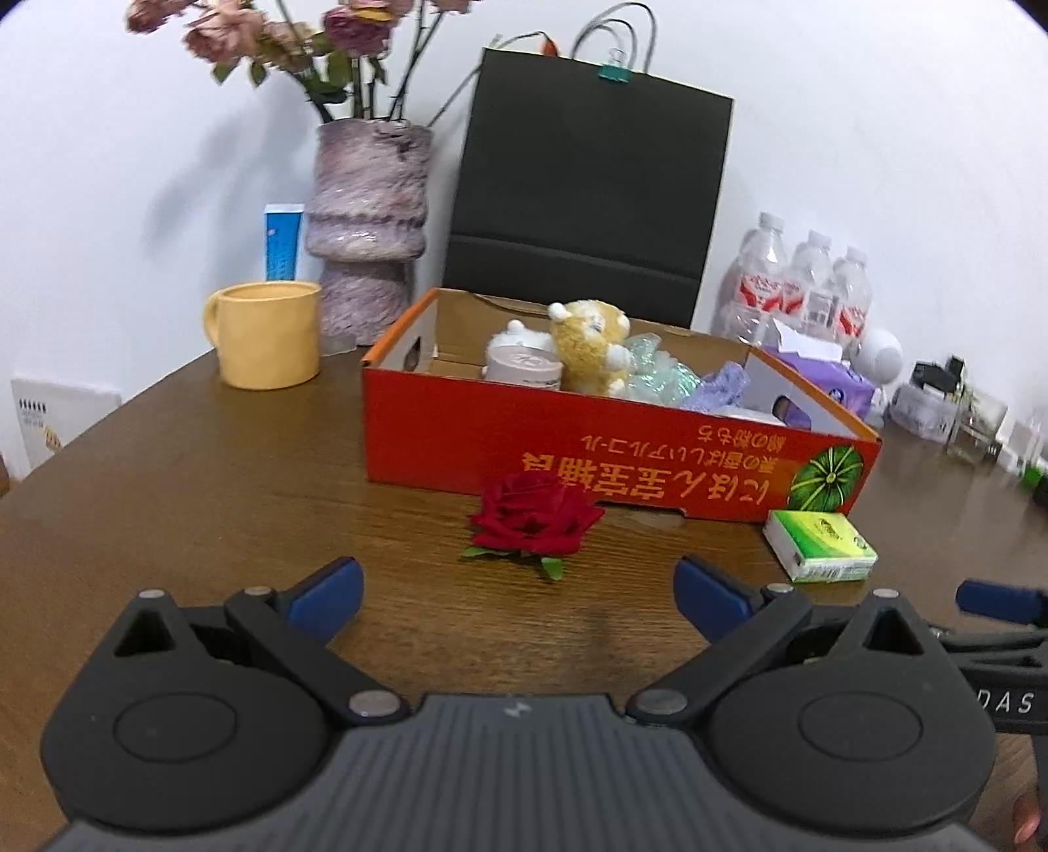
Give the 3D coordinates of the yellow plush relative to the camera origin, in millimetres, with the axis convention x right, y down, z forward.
(46, -75, 327)

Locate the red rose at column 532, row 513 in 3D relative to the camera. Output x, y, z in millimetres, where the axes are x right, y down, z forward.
(6, 33, 218)

